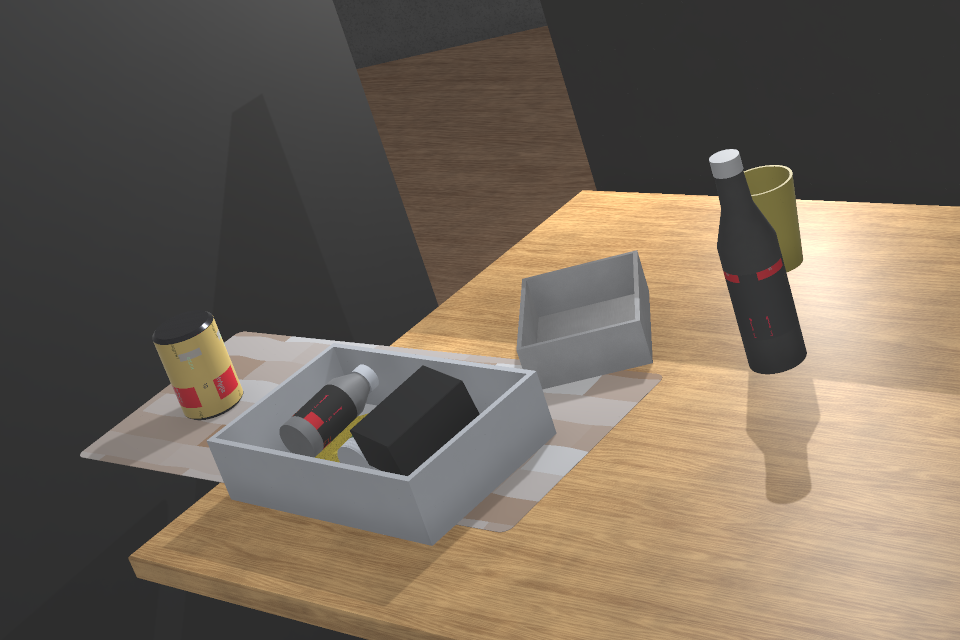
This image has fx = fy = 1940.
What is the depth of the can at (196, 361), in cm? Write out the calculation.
Actual size: about 12.5 cm
Opposite edges: (177, 315), (218, 415)
Size in the image = sqrt((218 - 177)^2 + (415 - 315)^2) = 108 px
Distance from the camera = focal length * actual size / size in the image = 1940 * 12.5 / 108 = 224.5 cm
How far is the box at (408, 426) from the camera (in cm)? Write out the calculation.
Actual size: about 12.3 cm
Opposite edges: (368, 461), (461, 381)
Size in the image = sqrt((461 - 368)^2 + (461 - 381)^2) = 123 px
Distance from the camera = focal length * actual size / size in the image = 1940 * 12.3 / 123 = 194.0 cm
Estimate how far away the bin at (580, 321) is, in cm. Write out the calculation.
Actual size: about 14.7 cm
Opposite edges: (517, 337), (649, 305)
Size in the image = sqrt((649 - 517)^2 + (337 - 305)^2) = 136 px
Distance from the camera = focal length * actual size / size in the image = 1940 * 14.7 / 136 = 209.7 cm
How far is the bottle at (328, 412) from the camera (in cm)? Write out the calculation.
Actual size: about 12.4 cm
Opposite edges: (289, 450), (373, 371)
Size in the image = sqrt((373 - 289)^2 + (450 - 371)^2) = 115 px
Distance from the camera = focal length * actual size / size in the image = 1940 * 12.4 / 115 = 209.2 cm
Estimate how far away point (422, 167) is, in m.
4.909
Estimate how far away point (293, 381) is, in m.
2.107
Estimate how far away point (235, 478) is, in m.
2.037
